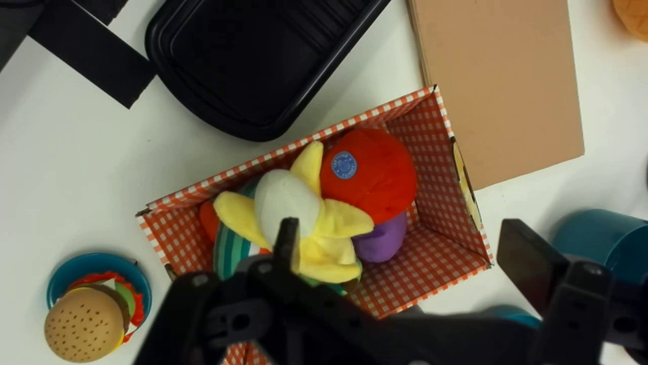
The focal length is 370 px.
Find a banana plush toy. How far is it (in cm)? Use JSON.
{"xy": [334, 221], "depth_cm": 27.4}
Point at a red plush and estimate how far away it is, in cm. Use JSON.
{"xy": [367, 175], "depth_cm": 28.1}
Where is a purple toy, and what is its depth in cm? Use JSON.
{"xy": [376, 245], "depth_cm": 35.4}
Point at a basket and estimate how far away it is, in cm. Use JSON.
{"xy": [444, 254], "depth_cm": 37.1}
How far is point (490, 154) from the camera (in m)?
0.42
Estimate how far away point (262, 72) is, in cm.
37.5
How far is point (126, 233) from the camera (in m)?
0.38
